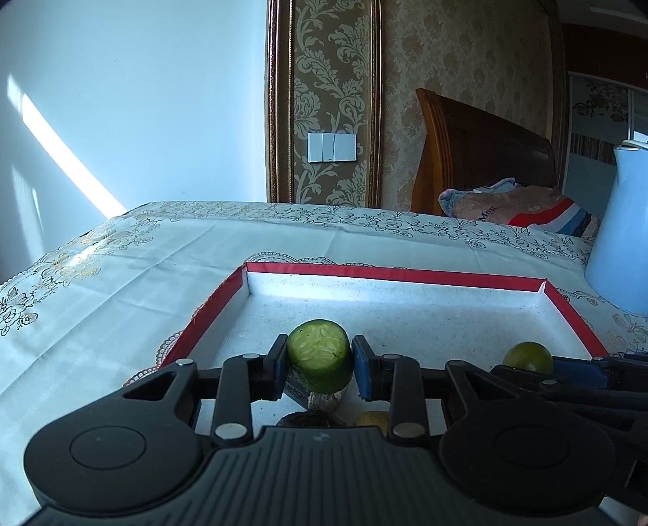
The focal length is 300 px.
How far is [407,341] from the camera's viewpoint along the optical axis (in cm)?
23.3

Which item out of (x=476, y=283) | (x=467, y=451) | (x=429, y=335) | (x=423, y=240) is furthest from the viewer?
(x=423, y=240)

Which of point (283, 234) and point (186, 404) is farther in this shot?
point (283, 234)

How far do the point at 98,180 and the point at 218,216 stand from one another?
442 mm

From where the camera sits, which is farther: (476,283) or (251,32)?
(251,32)

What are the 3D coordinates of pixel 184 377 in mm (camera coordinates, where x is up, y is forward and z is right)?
(-33, 83, -42)

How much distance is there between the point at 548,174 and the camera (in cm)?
180.5

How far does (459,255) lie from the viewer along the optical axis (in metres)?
0.39

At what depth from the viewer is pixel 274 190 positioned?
83.4cm

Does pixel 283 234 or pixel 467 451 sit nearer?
pixel 467 451

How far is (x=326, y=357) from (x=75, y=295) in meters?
0.33

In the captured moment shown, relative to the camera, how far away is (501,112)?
138.1 centimetres

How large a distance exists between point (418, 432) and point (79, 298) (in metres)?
0.37

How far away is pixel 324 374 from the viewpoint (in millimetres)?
128

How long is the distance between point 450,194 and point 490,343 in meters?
0.96

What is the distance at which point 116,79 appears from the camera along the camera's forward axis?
541mm

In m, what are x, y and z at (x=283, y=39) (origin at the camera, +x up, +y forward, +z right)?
(0.631, 0.653, -0.101)

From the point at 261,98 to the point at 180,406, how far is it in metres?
0.83

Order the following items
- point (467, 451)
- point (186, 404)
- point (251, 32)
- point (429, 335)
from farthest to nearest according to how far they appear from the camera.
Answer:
point (251, 32) > point (429, 335) > point (186, 404) > point (467, 451)

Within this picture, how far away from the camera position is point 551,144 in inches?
74.86

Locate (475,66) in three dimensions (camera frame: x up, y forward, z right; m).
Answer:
(1.040, 1.139, 0.795)

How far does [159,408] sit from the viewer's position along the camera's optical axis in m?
0.06

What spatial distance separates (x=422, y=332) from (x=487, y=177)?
133.2cm
